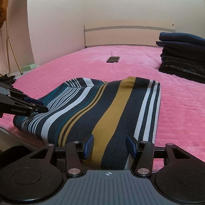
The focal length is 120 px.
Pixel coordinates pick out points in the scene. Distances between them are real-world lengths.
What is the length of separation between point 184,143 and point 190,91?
0.276 m

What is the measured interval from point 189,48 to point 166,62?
15.1 centimetres

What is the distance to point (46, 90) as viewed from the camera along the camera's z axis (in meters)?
0.480

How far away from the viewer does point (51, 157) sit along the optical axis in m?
0.065

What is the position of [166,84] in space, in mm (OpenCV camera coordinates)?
(253, -75, 414)

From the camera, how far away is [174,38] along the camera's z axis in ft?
1.396

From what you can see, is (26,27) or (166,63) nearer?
(166,63)

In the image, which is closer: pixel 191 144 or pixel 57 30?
pixel 191 144

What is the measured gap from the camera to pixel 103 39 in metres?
1.725

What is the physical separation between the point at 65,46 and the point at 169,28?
1.395 metres

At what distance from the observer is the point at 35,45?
2.969 ft

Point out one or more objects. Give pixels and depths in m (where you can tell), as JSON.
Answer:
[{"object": "headboard", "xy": [129, 35]}, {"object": "whole bed", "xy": [196, 113], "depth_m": 0.252}, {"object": "dark phone", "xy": [113, 59]}, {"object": "striped garment", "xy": [109, 109]}]

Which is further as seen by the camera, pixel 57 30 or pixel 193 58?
pixel 57 30

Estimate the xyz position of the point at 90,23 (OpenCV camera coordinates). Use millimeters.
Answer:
(-228, -1348, 1643)

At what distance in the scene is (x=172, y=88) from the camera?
37.9 cm

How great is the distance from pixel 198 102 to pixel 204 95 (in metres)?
0.084

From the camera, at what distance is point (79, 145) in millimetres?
93

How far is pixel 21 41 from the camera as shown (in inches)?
33.35
